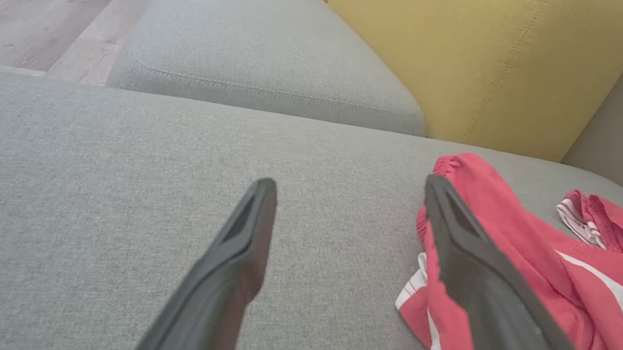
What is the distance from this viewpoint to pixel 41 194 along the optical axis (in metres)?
0.26

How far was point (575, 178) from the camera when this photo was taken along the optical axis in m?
0.58

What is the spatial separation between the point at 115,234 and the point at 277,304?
11.1cm

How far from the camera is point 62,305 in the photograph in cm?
20.8

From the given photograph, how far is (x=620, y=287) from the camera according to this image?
0.24 metres

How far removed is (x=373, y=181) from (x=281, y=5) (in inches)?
30.84

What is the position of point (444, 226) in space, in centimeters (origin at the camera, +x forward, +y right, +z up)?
(8.6, 3.1, -1.2)

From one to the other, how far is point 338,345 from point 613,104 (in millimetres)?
820

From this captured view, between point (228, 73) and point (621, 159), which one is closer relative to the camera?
point (228, 73)

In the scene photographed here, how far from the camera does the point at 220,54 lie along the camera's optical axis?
2.068 ft

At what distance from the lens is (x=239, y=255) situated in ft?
0.27

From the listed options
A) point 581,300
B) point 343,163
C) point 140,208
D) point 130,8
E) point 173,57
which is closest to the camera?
point 581,300

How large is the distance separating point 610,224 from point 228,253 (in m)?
0.44

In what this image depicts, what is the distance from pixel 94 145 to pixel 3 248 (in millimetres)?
114

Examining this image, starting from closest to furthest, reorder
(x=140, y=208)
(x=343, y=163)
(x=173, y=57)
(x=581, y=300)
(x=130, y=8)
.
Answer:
(x=581, y=300) < (x=140, y=208) < (x=343, y=163) < (x=173, y=57) < (x=130, y=8)

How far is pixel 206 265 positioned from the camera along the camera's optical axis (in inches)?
3.09

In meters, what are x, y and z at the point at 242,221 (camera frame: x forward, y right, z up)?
(0.091, -0.016, -0.011)

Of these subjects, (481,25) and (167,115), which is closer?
(167,115)

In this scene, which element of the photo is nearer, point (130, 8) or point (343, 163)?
point (343, 163)

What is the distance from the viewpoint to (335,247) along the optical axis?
285 mm

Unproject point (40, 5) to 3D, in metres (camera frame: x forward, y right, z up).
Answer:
(1.538, -1.076, 0.678)

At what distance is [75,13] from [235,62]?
133.5cm

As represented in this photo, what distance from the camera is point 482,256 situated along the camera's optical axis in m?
0.07
